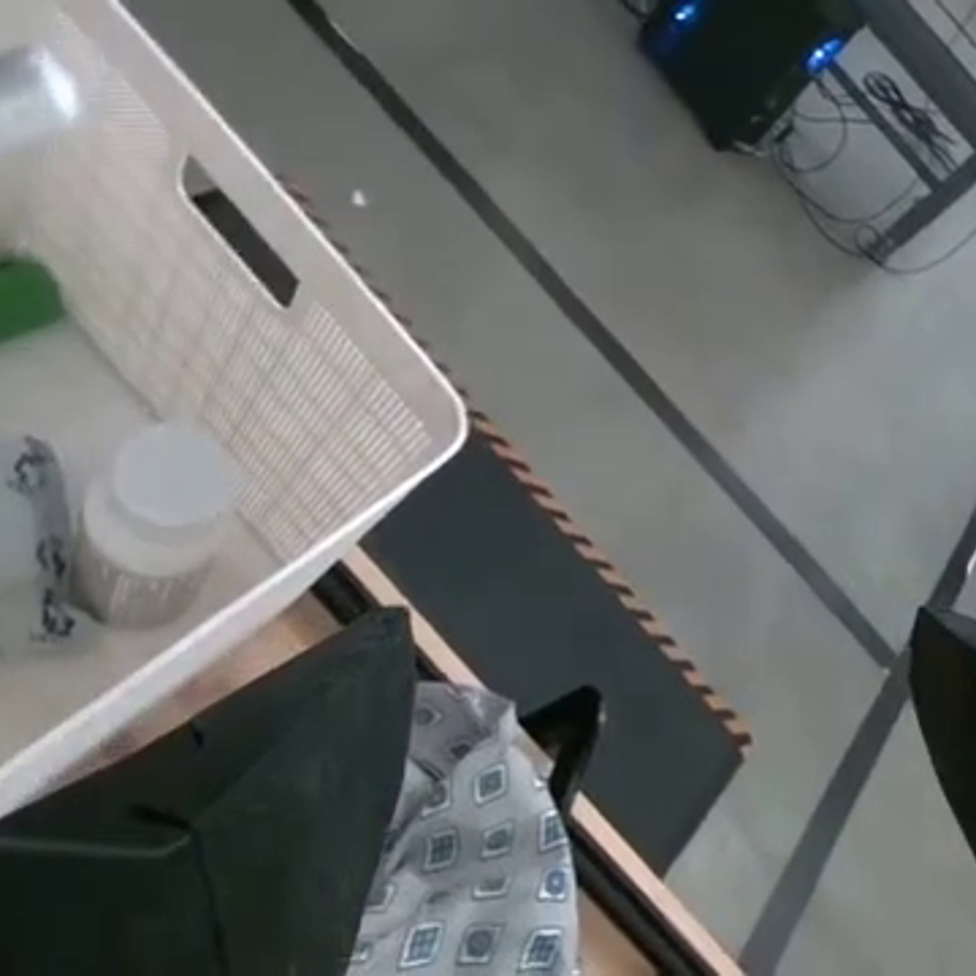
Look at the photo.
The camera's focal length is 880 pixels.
**Question:** The patterned cloth at (456, 830): still ahead of the fingertips after they advance 300 millimeters in the direction they face?
**Answer:** No

**Question:** I need to point straight at the patterned cloth at (456, 830). How much left/right, how much up/down (mm)? Leave out the unit. Use signs: + is right and down.
**Answer:** -79, 254

